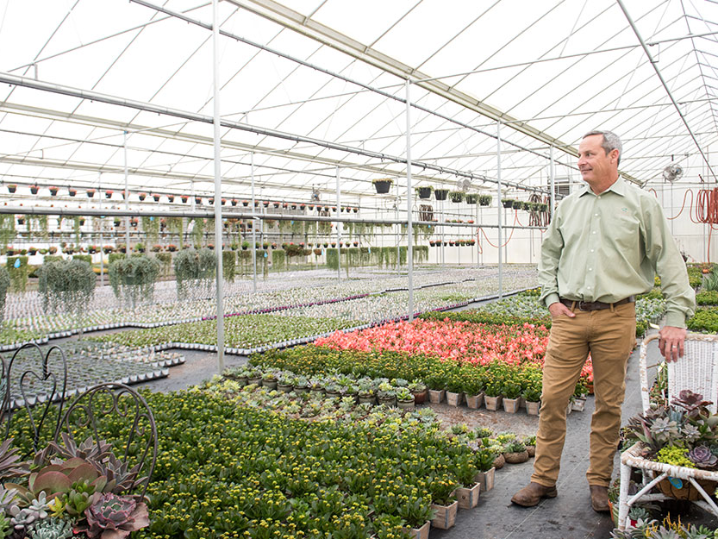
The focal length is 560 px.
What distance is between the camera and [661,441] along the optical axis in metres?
2.20

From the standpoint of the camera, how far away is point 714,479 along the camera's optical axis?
2.00 meters

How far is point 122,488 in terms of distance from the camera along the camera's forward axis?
2.36 m

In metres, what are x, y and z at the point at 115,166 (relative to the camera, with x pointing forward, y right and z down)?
(16.06, -6.87, -2.90)

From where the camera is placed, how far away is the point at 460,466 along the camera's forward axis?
3.09 meters

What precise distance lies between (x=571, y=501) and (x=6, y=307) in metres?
12.2

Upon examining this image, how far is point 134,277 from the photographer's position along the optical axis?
7.07 m

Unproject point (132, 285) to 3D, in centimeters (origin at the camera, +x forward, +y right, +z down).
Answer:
(711, -283, 19)

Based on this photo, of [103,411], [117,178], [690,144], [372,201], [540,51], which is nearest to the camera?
[103,411]

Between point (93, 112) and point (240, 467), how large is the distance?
10.2 metres

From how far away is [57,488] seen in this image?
7.18ft

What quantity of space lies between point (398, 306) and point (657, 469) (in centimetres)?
892

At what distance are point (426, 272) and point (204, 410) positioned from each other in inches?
649

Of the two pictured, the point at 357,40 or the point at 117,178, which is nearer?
the point at 357,40

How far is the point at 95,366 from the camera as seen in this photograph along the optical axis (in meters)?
6.41

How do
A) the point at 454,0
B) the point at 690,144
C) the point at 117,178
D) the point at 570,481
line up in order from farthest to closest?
the point at 690,144
the point at 117,178
the point at 454,0
the point at 570,481

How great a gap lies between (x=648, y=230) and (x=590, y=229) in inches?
10.1

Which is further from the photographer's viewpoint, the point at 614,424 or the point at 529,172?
the point at 529,172

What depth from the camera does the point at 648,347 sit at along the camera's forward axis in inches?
286

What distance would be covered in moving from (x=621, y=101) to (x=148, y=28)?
33.6ft

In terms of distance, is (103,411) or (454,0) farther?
(454,0)

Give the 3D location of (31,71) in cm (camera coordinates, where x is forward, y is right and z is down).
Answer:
(900, -514, -312)

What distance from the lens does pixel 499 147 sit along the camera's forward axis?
1171 cm
